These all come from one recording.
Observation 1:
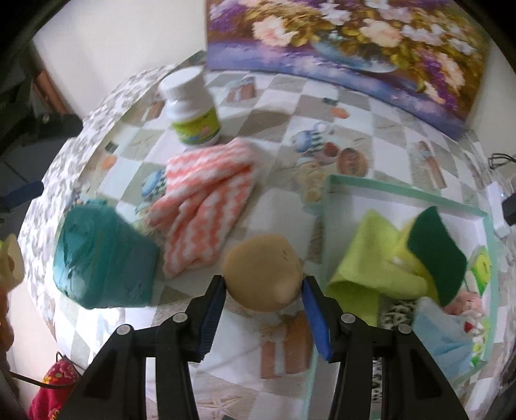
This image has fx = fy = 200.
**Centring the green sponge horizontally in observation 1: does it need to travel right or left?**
left

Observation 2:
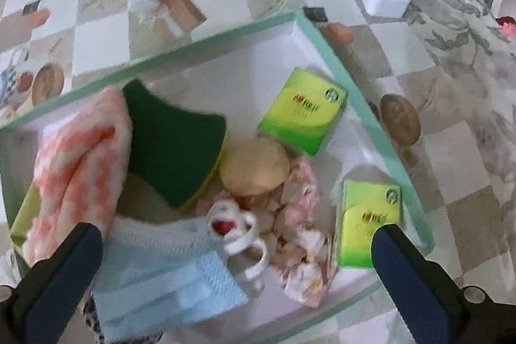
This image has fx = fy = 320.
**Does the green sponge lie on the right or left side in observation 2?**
left

